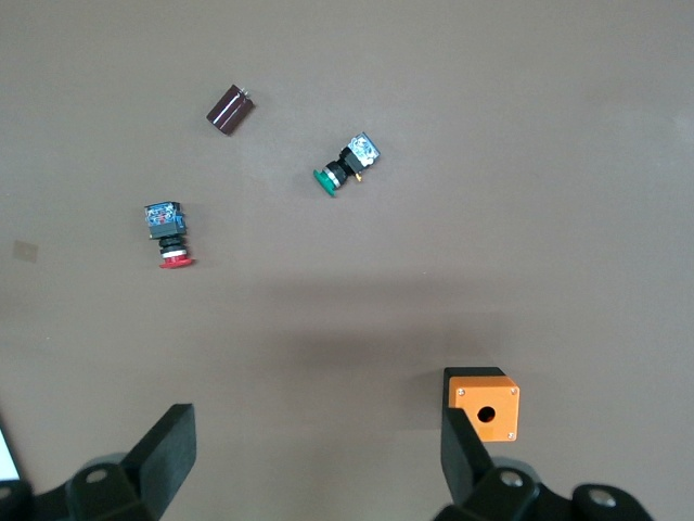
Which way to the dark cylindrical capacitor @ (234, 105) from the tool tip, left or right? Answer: left
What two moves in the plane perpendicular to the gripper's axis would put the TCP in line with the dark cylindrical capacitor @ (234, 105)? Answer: left by 12.0 centimeters, then up by 20.3 centimeters
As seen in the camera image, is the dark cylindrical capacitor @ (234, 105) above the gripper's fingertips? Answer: yes
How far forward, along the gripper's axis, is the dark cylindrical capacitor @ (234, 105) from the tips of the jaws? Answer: 35.2 centimeters
